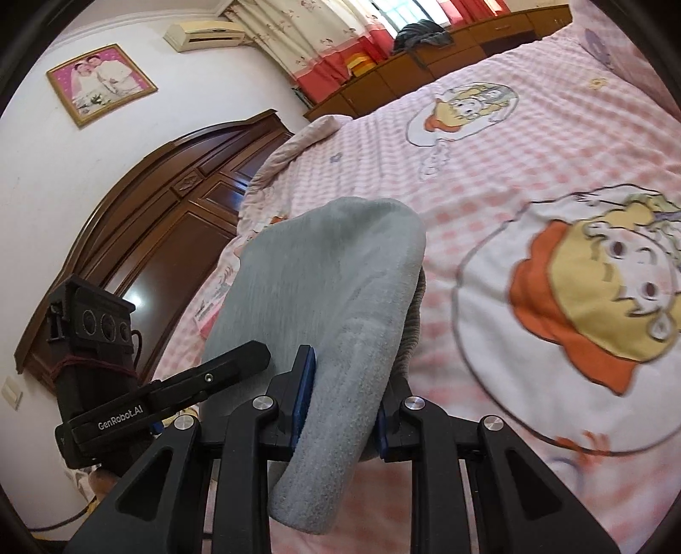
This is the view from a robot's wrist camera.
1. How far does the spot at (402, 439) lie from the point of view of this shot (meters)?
0.066m
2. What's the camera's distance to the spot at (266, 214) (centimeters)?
90.4cm
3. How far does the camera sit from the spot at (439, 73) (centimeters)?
143.4cm
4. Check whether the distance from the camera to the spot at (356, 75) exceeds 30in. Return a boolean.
true
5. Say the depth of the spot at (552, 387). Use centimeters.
12.6cm
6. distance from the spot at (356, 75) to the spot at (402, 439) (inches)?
97.6in
